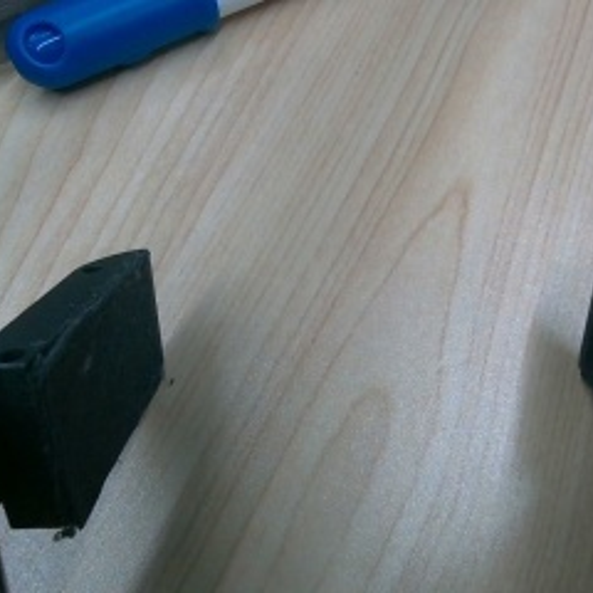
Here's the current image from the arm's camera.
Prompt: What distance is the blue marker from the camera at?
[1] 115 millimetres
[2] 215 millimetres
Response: 1

